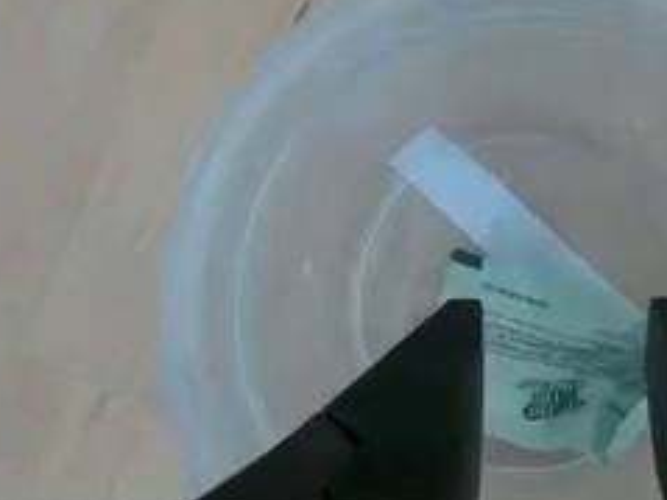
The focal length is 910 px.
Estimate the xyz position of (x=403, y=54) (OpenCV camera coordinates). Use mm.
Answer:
(11, -31, 141)

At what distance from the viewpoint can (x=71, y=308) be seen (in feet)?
0.635

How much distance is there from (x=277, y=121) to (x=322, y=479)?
8.2 centimetres

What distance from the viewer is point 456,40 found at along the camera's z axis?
142 mm

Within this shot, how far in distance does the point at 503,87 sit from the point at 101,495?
11.3 cm

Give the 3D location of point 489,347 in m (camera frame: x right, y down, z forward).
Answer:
(0.030, 0.019, 0.173)

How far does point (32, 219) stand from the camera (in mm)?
196

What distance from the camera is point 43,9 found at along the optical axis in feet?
0.649

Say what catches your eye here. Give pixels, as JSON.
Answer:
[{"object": "wide clear cup", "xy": [252, 174]}]

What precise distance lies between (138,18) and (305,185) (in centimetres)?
7.0

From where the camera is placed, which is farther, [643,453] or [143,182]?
[143,182]

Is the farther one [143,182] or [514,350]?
[143,182]

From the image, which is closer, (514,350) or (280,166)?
(280,166)

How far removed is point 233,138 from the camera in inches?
5.35

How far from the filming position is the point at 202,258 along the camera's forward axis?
136 mm

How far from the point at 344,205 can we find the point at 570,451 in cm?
6.5

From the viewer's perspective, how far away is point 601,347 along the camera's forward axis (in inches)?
6.58

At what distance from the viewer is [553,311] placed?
6.69 inches
